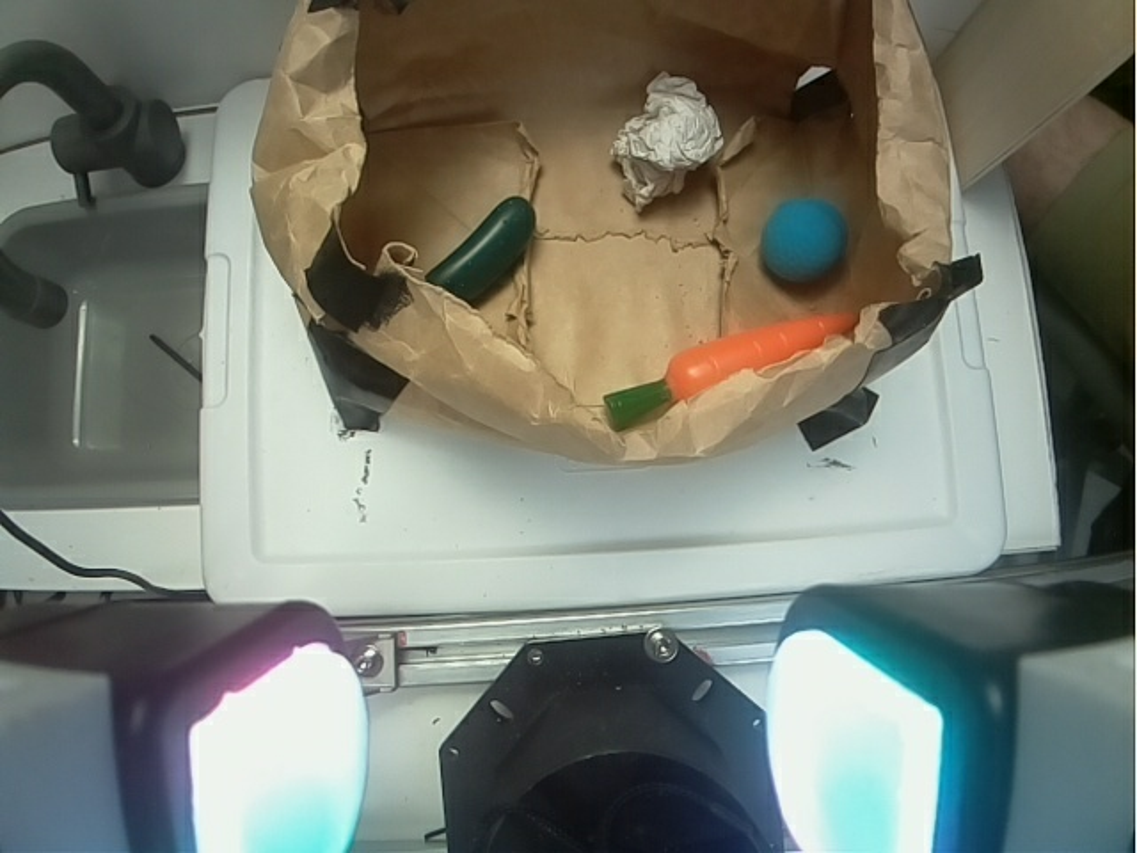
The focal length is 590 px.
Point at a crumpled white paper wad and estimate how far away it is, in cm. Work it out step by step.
Pixel: (667, 135)
Edges: (623, 176), (706, 97)
Apparent size = √((706 - 623)² + (176 - 97)²) = 115 px
Actual size ≈ 5.3 cm
Depth = focal length × actual size / apparent size = 590 × 5.3 / 115 = 27.2 cm
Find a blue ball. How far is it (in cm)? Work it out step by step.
Pixel: (803, 237)
Edges: (761, 240), (846, 240)
Apparent size = 846 - 761 = 85 px
Actual size ≈ 3.8 cm
Depth = focal length × actual size / apparent size = 590 × 3.8 / 85 = 26.4 cm
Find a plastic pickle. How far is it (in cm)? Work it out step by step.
Pixel: (480, 247)
Edges: (470, 234), (510, 275)
Apparent size = √((510 - 470)² + (275 - 234)²) = 57 px
Actual size ≈ 2.7 cm
Depth = focal length × actual size / apparent size = 590 × 2.7 / 57 = 27.9 cm
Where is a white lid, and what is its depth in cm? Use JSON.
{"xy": [587, 518], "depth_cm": 28.6}
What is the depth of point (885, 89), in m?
0.195
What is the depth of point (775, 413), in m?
0.177
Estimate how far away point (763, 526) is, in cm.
28.5
